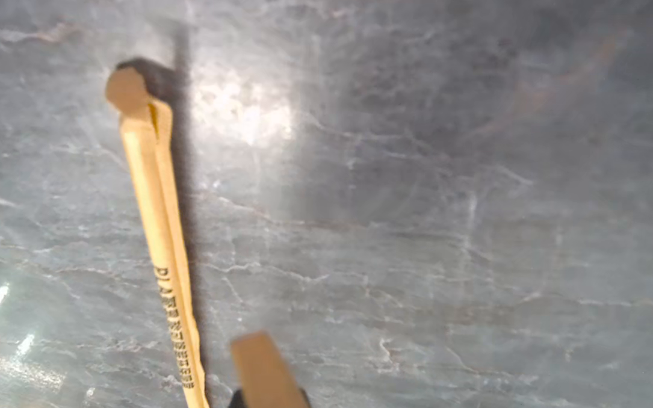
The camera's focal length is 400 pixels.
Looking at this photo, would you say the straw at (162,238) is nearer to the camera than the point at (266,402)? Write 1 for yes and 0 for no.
0
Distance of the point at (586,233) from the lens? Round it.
10 centimeters.
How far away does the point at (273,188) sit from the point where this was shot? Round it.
10 centimeters.
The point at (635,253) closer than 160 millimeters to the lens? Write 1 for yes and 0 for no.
1
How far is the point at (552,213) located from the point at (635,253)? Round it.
2 centimeters.
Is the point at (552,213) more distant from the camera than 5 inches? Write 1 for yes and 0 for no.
0
